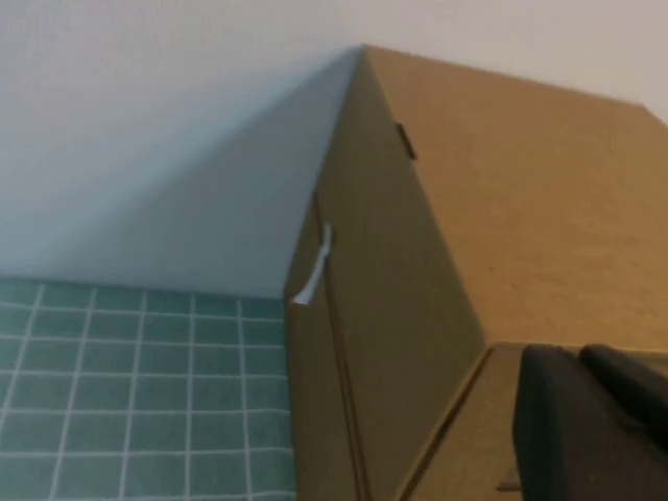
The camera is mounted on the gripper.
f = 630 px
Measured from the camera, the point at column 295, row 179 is 23 in away.
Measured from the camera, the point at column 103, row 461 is 19 in away.
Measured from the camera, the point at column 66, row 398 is 21 in away.
